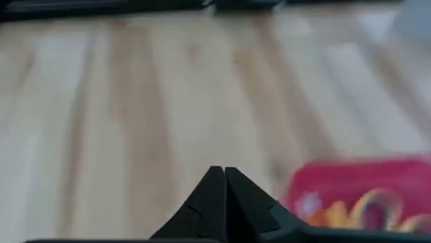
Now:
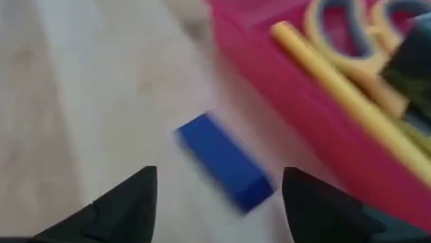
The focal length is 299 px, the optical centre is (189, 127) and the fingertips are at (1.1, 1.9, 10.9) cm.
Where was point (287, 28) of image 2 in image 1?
[341, 206]
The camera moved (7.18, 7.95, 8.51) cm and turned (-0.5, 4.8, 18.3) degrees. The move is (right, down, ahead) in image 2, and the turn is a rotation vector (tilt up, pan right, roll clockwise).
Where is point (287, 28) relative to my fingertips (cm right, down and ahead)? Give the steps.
Same point in image 1: (341, 206)
Lens distortion: small
Corrected for the turn = (341, 206) rotated by (0.5, -4.8, -18.3) degrees = (327, 154)
Parallax in y = 154 - 28 = 126 px
Pixels from centre = 154 - 127 = 27 px
Depth = (focal length * move down - pixels from centre * move ahead) / parallax = (299 * 7.95 - 27 * 8.51) / 126 = (2377.05 - 229.77) / 126 = 2147.28 / 126 = 17.0 cm
Right of the camera = (x - centre x) * depth / focal length = (287 - 189) * 17.0 / 299 = 5.6 cm
Down from the camera = (y - centre y) * depth / focal length = (28 - 127) * 17.0 / 299 = -5.6 cm
From the fingertips = (right, down, depth) - fingertips = (5.6, -5.6, 17.0) - (1.1, 1.9, 10.9) = (4.5, -7.5, 6.1) cm
Between the fingers? no
